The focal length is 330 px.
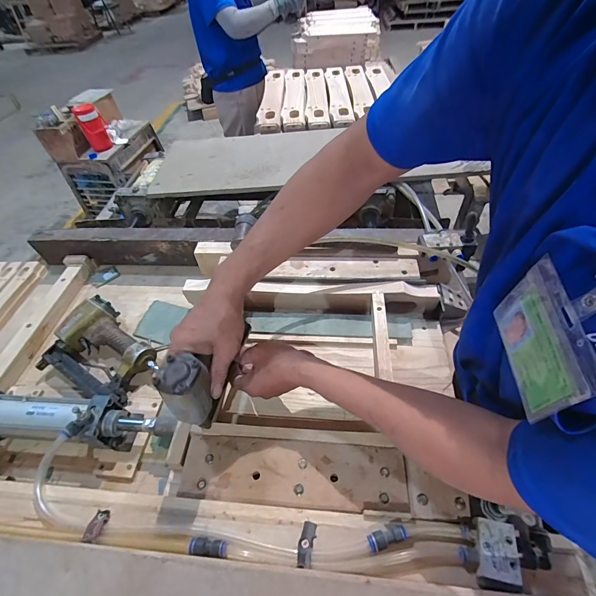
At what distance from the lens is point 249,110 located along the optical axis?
169.6 centimetres

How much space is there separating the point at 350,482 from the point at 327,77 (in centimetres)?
131.8

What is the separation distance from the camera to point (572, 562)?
0.35 metres

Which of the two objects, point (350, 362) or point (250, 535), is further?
point (350, 362)

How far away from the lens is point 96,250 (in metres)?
0.79

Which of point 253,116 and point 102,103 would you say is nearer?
point 253,116

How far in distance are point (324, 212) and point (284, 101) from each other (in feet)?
2.80

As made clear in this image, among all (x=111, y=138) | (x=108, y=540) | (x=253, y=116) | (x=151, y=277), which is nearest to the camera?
(x=108, y=540)

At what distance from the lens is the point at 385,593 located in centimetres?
28.3

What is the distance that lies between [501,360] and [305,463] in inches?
10.51

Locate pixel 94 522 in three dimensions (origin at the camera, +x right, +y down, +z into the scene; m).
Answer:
(-0.237, 0.263, 0.390)

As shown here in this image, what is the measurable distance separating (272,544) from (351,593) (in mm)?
109

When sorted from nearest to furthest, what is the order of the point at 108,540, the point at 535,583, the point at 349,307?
the point at 535,583 → the point at 108,540 → the point at 349,307

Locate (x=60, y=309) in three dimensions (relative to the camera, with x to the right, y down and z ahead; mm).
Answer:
(-518, 25, 731)

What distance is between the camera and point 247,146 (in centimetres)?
93.3

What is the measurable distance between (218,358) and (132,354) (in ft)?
0.86

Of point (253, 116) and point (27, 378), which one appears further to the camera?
point (253, 116)

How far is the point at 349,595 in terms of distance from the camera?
0.28 metres

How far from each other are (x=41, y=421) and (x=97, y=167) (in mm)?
1878

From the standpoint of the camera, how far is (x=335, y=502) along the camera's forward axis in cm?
40.3

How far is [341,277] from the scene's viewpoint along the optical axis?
649 millimetres

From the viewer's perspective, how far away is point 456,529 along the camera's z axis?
1.190ft

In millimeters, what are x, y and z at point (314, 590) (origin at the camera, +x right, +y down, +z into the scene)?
(15, 253, 289)
